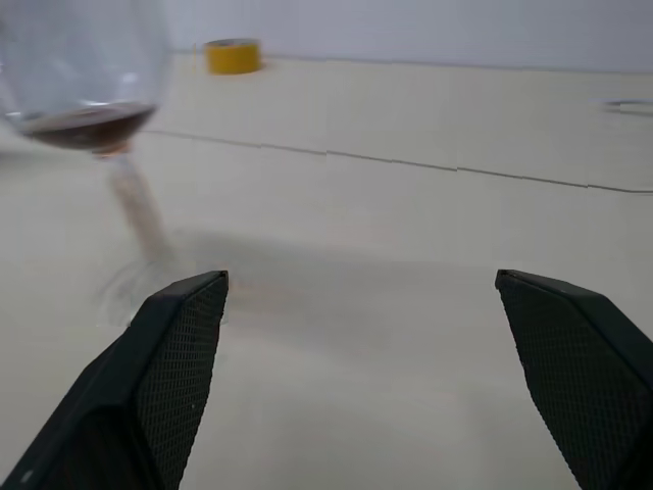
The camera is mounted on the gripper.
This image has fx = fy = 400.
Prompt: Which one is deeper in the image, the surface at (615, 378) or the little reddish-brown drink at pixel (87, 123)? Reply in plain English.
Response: Measured from the camera, the farther of the little reddish-brown drink at pixel (87, 123) and the surface at (615, 378) is the little reddish-brown drink at pixel (87, 123).

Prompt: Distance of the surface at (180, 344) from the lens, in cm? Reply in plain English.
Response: The estimated depth of the surface at (180, 344) from the camera is 7.1 centimeters.

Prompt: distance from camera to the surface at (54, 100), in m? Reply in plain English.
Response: The camera is separated from the surface at (54, 100) by 0.164 meters.

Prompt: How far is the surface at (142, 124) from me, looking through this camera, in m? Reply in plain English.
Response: The distance from the camera to the surface at (142, 124) is 0.182 meters.

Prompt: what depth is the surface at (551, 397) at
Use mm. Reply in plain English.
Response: The surface at (551, 397) sits 79 millimeters from the camera.

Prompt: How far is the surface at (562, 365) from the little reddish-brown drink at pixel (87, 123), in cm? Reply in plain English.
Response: The direct distance between the surface at (562, 365) and the little reddish-brown drink at pixel (87, 123) works out to 18.9 centimeters.

